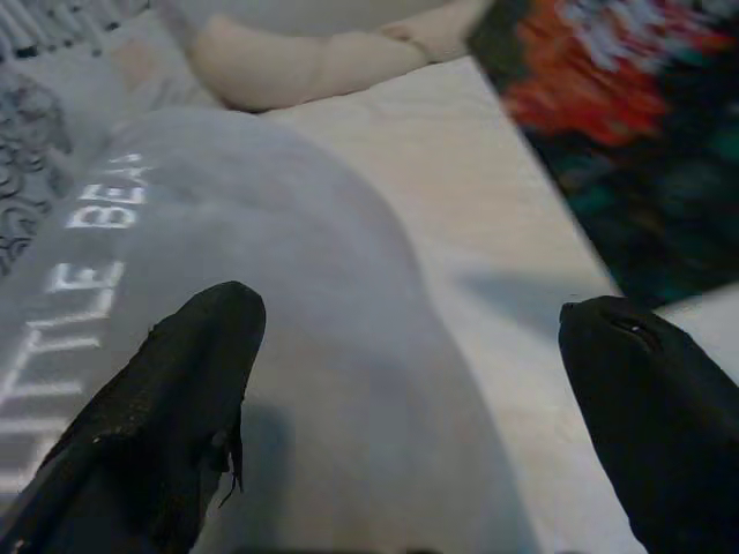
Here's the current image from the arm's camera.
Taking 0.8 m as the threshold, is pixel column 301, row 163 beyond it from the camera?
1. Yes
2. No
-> 2
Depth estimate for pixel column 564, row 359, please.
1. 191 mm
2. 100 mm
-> 2
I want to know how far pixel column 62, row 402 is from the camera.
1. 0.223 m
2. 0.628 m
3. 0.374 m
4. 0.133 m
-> 4
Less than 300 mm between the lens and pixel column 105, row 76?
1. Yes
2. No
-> 2
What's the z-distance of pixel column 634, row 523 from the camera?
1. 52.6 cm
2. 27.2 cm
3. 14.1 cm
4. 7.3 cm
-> 4
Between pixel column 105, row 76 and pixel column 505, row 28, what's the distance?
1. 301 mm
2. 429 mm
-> 2
